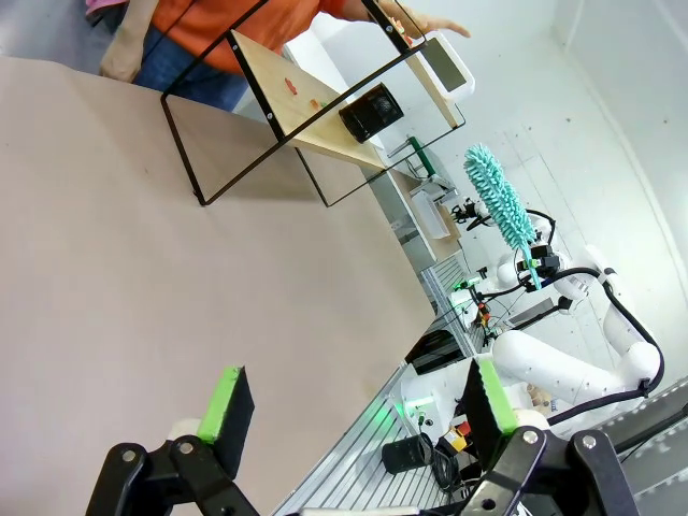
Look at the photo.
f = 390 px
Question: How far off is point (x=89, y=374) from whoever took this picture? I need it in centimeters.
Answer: 26.3 centimeters

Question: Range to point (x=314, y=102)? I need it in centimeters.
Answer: 57.3 centimeters

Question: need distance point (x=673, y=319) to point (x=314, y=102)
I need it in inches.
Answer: 153.0 inches

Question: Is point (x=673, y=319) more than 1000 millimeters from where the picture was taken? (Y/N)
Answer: Y

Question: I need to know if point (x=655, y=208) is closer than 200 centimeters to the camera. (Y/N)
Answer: N

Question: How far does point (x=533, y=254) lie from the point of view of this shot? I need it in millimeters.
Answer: 1019 millimeters

